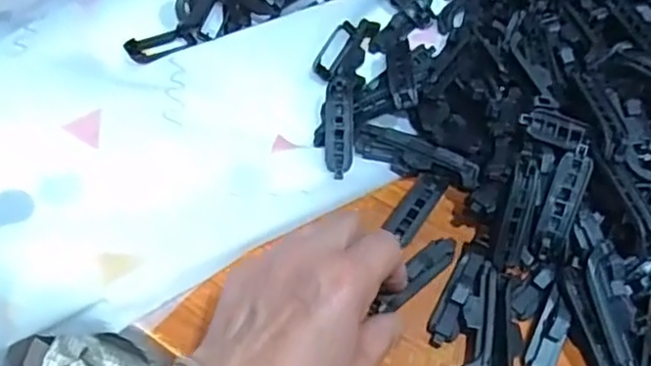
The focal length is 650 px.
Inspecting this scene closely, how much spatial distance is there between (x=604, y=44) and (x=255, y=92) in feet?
0.854

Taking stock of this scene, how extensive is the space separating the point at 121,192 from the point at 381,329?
0.183 m

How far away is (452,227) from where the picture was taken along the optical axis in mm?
427

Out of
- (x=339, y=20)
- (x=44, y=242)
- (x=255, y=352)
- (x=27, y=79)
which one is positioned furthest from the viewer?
(x=339, y=20)

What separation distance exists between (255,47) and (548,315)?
275 mm

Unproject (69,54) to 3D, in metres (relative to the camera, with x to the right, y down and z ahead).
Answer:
(-0.176, -0.088, 0.451)

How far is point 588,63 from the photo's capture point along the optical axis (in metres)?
0.443

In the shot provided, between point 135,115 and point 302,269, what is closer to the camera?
point 302,269

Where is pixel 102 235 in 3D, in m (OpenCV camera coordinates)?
(-0.135, 0.032, 0.397)

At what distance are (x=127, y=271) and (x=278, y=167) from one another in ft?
0.379

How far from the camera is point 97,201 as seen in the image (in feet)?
1.339

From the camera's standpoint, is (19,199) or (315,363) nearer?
(315,363)

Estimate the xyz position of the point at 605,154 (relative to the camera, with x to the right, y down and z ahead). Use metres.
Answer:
(0.169, -0.017, 0.391)

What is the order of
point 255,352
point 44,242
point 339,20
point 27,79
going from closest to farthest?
point 255,352 → point 44,242 → point 27,79 → point 339,20

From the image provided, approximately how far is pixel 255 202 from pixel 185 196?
4.5 centimetres

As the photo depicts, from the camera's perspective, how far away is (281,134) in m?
0.454

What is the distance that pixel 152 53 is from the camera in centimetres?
47.4

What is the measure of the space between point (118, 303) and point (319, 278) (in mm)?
135

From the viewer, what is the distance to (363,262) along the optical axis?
1.056 feet

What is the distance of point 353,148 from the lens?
17.43 inches

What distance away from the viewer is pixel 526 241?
400 millimetres

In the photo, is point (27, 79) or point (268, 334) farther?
point (27, 79)

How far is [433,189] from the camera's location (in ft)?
1.409
